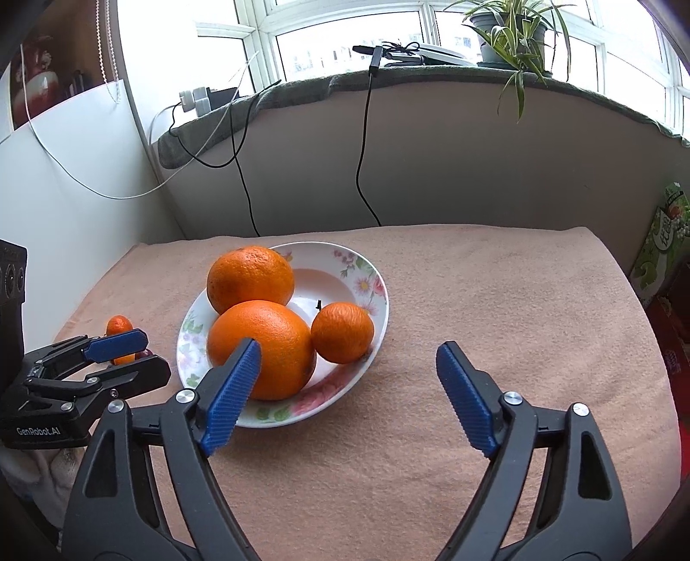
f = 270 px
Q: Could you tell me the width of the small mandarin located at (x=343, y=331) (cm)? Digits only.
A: 3.6
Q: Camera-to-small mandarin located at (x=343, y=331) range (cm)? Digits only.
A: 14.5
